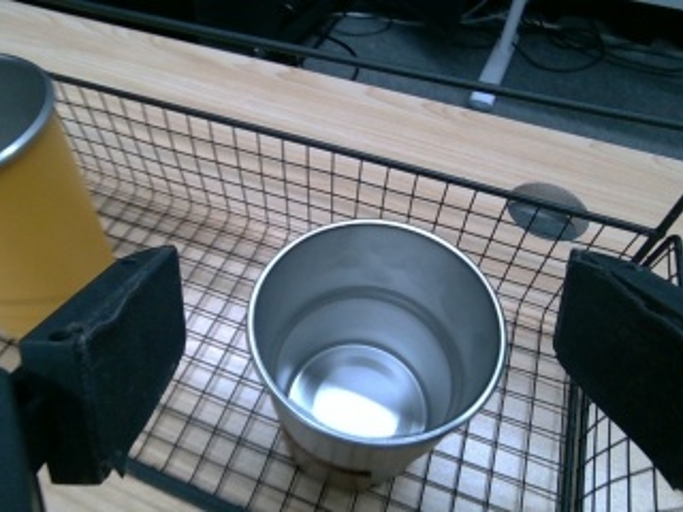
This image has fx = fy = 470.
depth of the surface at [193, 163]
Give it in centimetres. Answer: 30.8 cm.
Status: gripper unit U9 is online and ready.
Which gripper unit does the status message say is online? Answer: The status message says unit U9 is online.
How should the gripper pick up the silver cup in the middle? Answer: Close the fingers gently on opposite sides of the cup and lift it straight up, clear of the basket.
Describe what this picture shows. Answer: A shiny metal cup and a yellow cup stand in a black wire basket on a light wood surface, with dark gripper fingers at the left and right edges.
Relative to the camera, is the surface at [457, 99] nearer than the bare steel cup @ [376, 346]? Answer: No.
Depth of the surface at [472, 39] from the viewer in centimetres? Answer: 165.0 cm.
camera to the surface at [453, 293] distance pls
Give it in centimetres. Answer: 16.2 cm.
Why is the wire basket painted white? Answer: The wire basket is actually black, not white.
